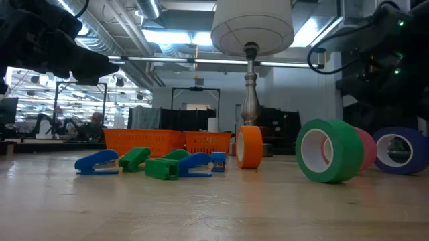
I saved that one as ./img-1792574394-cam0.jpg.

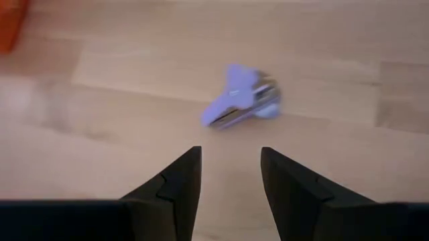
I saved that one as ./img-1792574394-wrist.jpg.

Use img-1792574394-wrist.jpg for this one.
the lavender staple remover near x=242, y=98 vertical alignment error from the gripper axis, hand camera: up by 0.7 inches
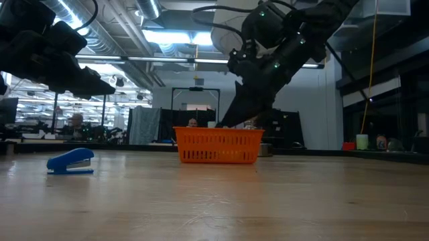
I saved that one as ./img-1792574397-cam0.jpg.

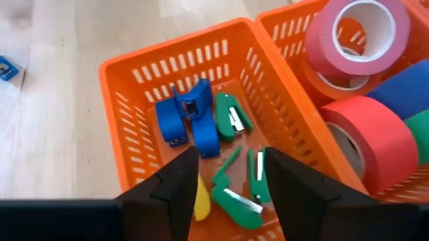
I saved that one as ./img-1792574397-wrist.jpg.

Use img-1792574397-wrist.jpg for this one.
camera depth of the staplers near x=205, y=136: 6.3 inches
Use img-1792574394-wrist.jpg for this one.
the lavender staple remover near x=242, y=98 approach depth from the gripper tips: 1.8 inches
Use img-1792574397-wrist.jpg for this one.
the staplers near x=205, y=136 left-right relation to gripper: left
